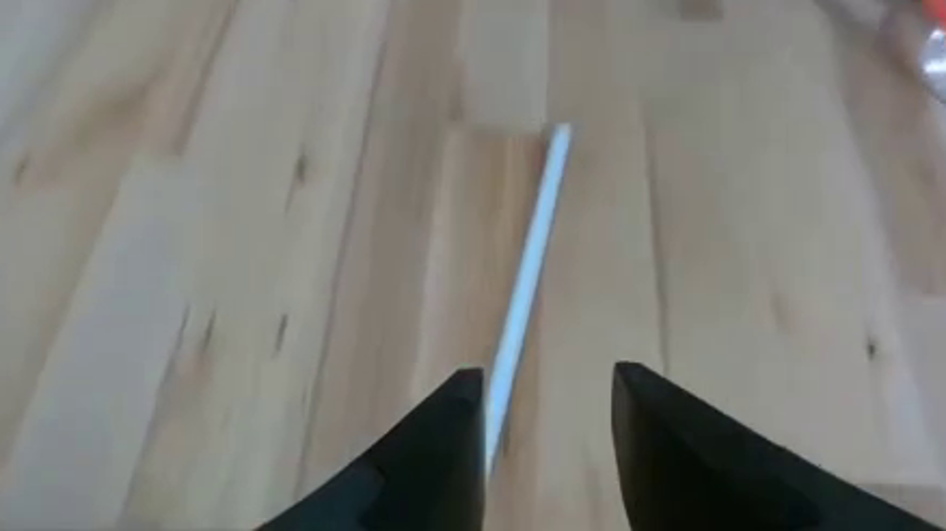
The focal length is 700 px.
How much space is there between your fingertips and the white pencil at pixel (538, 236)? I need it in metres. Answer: 0.17 m
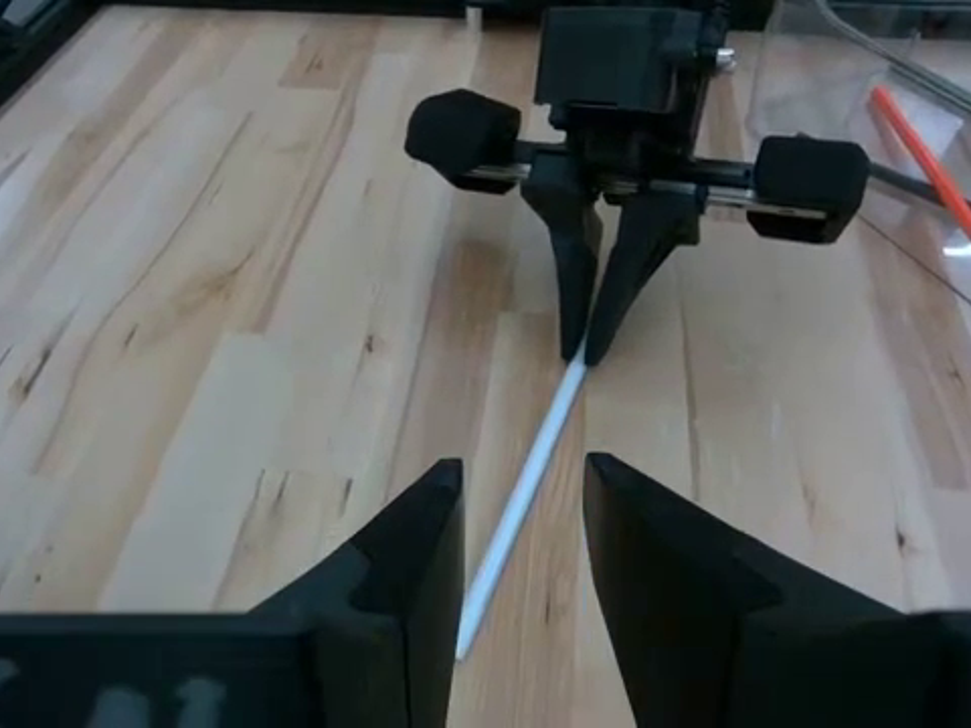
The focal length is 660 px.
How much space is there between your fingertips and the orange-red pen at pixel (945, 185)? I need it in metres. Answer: 0.37 m
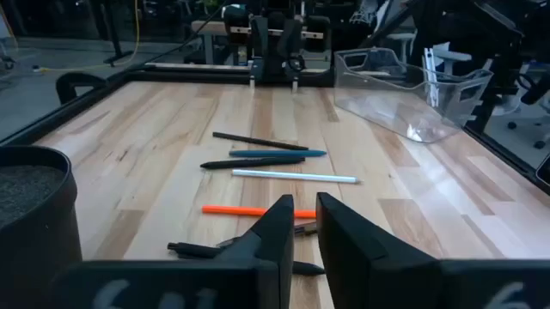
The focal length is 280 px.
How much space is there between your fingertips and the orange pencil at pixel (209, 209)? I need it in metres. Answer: 0.22 m
